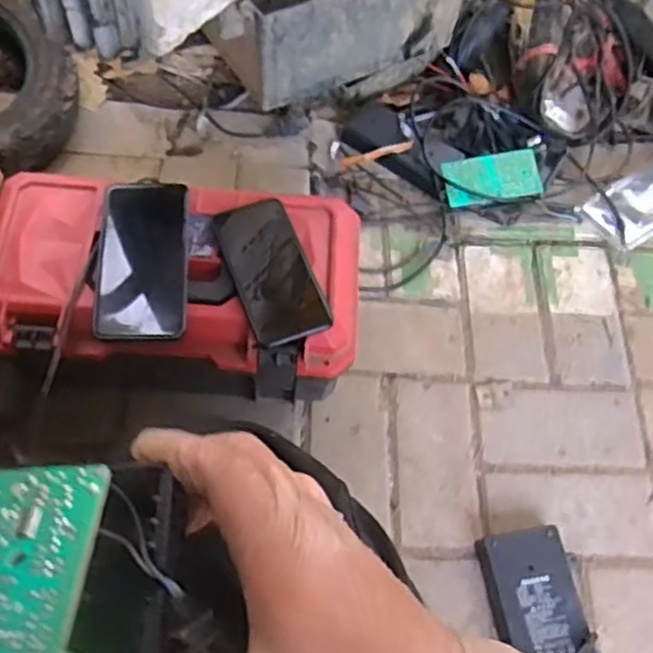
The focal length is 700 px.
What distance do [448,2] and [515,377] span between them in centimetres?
51.1

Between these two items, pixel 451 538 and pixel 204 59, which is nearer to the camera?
pixel 451 538

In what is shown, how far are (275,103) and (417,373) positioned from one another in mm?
395

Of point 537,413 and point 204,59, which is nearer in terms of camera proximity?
point 537,413

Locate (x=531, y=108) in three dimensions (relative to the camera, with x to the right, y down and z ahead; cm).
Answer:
(27.7, -29.6, 94.9)

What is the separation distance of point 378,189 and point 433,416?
1.067ft

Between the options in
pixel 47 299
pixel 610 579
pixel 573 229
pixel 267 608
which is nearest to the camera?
pixel 267 608

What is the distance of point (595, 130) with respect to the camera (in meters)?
0.98

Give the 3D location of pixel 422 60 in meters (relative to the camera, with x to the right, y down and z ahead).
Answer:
(0.138, -0.383, 1.007)

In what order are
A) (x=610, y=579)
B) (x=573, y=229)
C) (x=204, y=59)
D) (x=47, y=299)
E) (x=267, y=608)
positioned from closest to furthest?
(x=267, y=608) < (x=47, y=299) < (x=610, y=579) < (x=573, y=229) < (x=204, y=59)

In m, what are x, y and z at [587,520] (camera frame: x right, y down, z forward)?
(0.283, 0.210, 0.758)

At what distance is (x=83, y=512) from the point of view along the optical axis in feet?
0.77

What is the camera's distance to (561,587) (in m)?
0.70

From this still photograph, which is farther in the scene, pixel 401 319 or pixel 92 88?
pixel 92 88

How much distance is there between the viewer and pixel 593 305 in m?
0.87

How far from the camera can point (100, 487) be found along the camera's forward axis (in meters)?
0.24

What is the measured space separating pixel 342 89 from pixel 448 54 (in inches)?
6.43

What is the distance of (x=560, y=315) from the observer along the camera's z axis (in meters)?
0.87

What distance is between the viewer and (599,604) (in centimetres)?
72.1

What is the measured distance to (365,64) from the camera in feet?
3.14

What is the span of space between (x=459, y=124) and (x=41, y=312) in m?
0.62

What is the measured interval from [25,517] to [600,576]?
66.5 centimetres

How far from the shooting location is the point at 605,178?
3.111 ft
